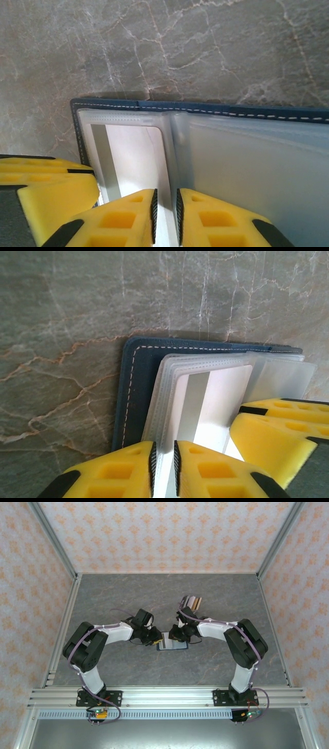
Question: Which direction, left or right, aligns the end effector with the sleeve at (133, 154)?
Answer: left

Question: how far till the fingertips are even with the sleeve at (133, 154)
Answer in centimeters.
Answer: 1.8

